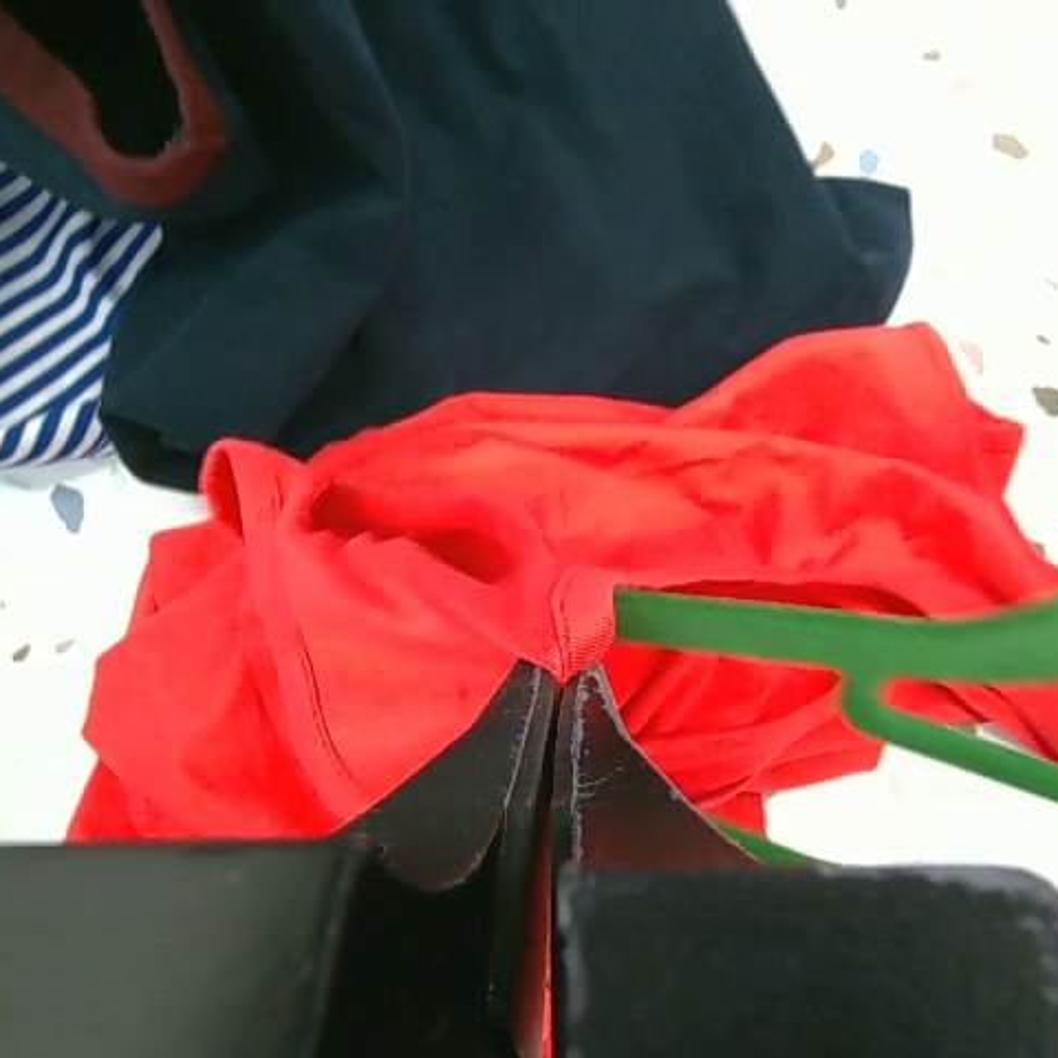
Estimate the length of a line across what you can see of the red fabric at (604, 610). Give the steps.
True size ~ 34.5 cm
Endpoints: (94, 701), (1021, 537)
Size in pixels = sqrt((1021 - 94)**2 + (701 - 537)**2) = 941 px
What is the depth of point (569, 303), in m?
0.341
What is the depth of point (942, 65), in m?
0.416
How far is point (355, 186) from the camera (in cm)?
24.7
